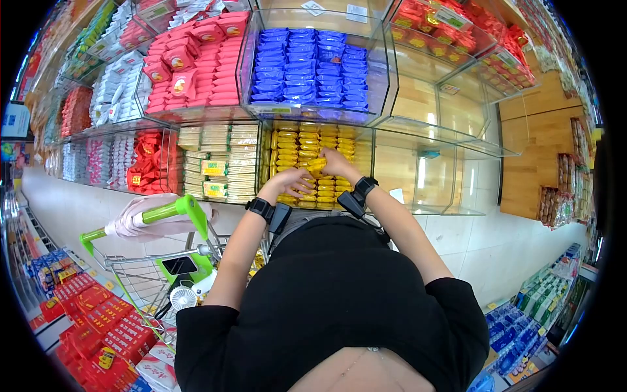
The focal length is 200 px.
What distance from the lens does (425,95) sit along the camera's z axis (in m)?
0.562

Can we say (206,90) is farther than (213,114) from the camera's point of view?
No

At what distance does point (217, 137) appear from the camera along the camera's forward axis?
53.1 cm

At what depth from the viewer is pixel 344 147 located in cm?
67.2

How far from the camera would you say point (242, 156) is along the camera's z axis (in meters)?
0.545

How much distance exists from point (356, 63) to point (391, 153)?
404 millimetres

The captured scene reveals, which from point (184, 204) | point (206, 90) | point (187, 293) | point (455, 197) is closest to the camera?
point (184, 204)

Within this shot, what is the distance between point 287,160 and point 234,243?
0.347 meters

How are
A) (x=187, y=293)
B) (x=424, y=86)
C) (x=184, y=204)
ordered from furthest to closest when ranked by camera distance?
(x=424, y=86) > (x=187, y=293) > (x=184, y=204)

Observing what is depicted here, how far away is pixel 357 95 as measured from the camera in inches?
18.39

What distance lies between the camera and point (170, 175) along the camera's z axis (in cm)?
58.0

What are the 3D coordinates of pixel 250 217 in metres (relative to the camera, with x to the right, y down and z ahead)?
(-0.108, 0.063, 0.401)

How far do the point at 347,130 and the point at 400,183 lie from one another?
0.307 m

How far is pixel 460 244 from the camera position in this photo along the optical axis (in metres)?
1.260

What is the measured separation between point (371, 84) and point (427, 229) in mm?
1258

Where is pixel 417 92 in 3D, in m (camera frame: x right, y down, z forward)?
(0.402, -0.332, 0.569)

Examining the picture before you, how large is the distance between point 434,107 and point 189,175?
884mm

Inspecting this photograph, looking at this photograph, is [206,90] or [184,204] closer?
[184,204]

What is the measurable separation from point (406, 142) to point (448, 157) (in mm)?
253

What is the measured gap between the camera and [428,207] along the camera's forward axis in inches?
28.51

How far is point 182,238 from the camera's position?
145.6cm

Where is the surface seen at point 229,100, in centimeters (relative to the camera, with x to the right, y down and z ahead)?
(-16.2, -18.8, 38.8)

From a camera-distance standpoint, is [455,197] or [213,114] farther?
[455,197]
